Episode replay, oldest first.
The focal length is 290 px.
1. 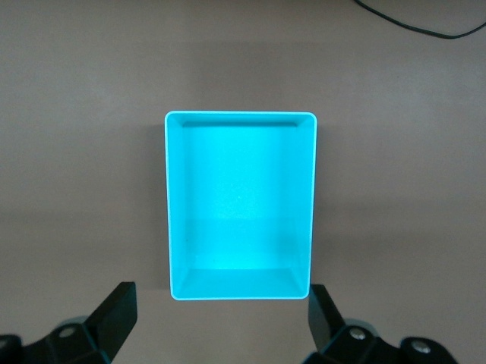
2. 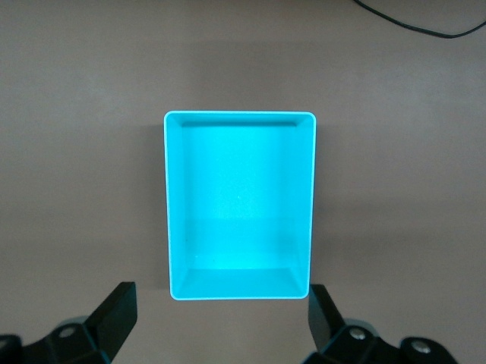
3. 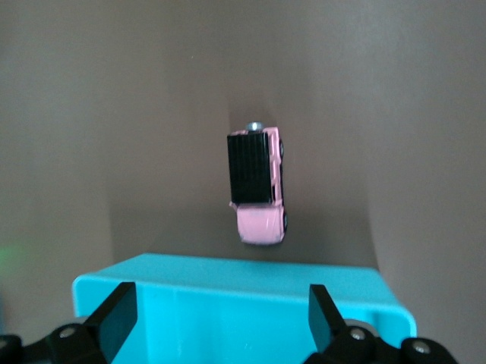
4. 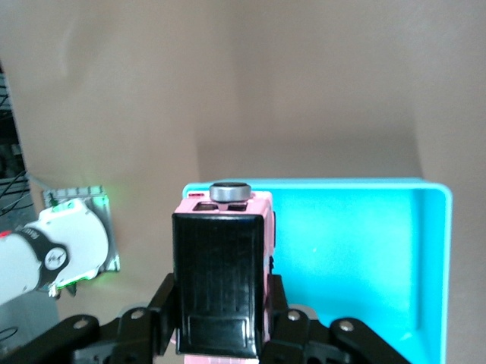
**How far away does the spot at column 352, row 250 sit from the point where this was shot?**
42.9 centimetres.

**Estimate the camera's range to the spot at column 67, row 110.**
62.8 centimetres.

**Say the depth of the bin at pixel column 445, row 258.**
29.6 centimetres.

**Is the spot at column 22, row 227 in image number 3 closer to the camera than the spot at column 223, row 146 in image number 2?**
Yes.

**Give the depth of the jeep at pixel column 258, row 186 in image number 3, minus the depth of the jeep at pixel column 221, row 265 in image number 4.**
15.4 centimetres.

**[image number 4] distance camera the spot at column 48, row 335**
10.3 centimetres.

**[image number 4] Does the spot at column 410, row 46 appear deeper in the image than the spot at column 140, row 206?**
No.

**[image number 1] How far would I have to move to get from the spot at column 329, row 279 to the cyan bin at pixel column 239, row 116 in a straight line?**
38.3 centimetres.

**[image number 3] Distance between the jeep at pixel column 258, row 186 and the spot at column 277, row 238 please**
6.1 centimetres.

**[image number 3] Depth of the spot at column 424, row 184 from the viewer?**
29.0 centimetres.

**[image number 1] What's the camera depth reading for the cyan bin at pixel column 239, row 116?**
49.0 centimetres.

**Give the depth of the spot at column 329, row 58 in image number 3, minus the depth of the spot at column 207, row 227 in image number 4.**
16.7 centimetres.

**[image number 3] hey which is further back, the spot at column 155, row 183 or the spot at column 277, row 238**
The spot at column 155, row 183.

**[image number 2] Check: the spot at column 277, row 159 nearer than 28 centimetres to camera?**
No.

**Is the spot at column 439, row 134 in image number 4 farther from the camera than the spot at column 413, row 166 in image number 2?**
No.

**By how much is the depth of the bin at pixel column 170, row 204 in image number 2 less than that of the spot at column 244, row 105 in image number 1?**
8.4 centimetres.

